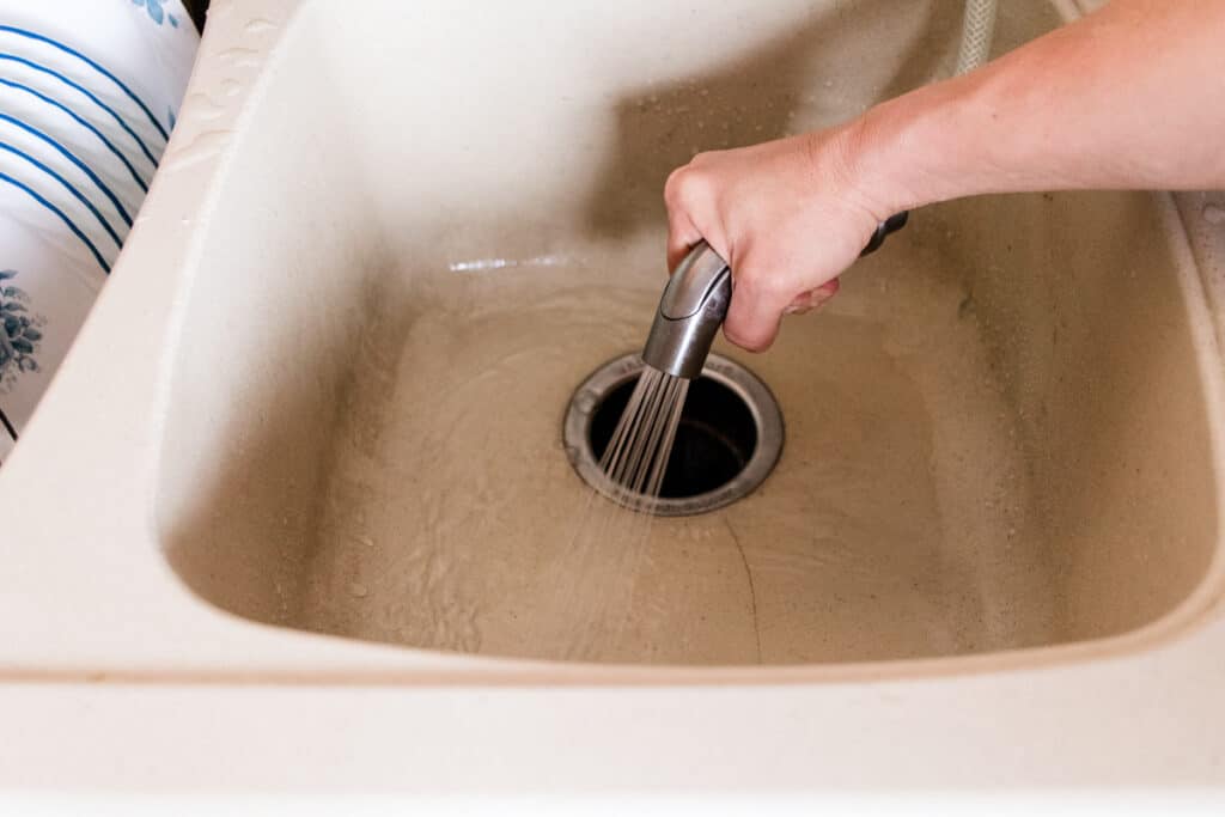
gripper opening for the sink drain located at <702, 436> - 11.4 centimetres.
